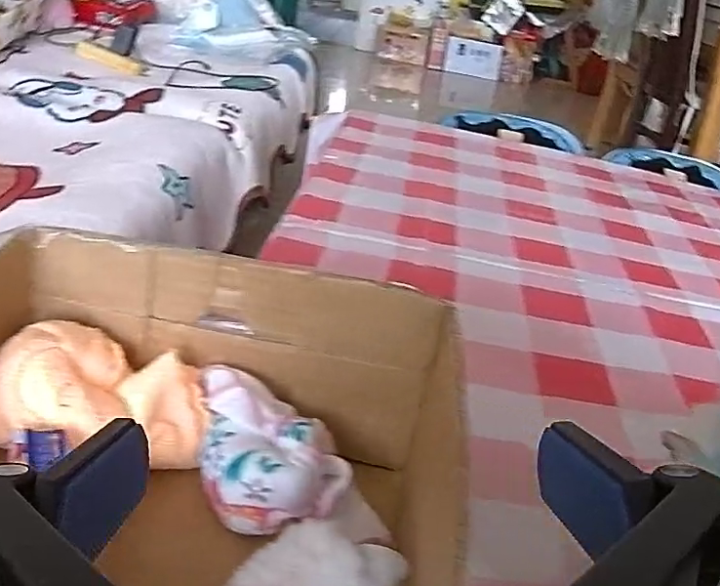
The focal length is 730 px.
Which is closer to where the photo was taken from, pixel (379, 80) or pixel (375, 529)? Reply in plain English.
Comparing pixel (379, 80) with pixel (375, 529), the nearer to the camera is pixel (375, 529).
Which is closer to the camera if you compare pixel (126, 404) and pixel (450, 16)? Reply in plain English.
Weighing pixel (126, 404) against pixel (450, 16) for camera distance, the nearer is pixel (126, 404).
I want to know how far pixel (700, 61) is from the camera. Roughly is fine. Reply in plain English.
The distance between the camera and pixel (700, 61) comes out to 1965 millimeters.
